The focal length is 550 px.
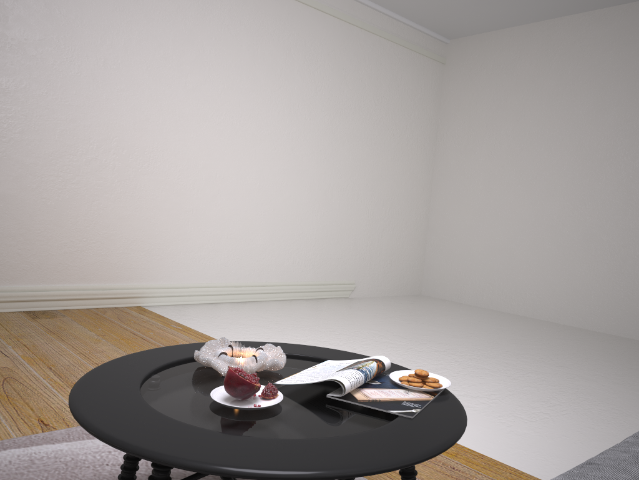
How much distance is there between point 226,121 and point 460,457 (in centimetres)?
369

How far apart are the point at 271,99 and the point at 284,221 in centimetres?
117

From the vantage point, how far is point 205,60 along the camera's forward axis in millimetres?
4732

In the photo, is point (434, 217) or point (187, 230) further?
point (434, 217)

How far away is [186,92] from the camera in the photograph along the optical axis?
464 cm

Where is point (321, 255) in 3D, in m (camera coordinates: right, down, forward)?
(-0.21, 0.16, 5.85)

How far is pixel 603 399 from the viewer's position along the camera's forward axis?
3132 millimetres

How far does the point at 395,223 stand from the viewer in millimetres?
6606

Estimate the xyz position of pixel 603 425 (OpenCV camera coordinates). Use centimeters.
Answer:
(128, 90, 270)

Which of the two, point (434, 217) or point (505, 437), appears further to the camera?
point (434, 217)

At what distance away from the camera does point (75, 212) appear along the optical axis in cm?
413

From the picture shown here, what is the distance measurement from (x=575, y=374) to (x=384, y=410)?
2821 mm

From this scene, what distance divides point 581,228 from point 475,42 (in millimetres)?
2609

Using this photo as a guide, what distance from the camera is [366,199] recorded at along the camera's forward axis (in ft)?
20.4

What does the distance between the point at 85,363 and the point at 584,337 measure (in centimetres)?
417

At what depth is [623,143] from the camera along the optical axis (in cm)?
536

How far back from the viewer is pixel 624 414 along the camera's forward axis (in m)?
2.89

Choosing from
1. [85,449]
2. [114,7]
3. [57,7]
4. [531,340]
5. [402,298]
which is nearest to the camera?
[85,449]

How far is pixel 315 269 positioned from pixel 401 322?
1238 millimetres

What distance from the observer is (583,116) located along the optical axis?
5.65 m

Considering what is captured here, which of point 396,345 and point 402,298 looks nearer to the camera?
point 396,345

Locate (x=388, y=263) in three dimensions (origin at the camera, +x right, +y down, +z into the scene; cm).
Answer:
(56, 27, 658)

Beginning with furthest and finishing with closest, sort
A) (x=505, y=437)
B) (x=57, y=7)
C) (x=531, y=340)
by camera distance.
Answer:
(x=531, y=340), (x=57, y=7), (x=505, y=437)
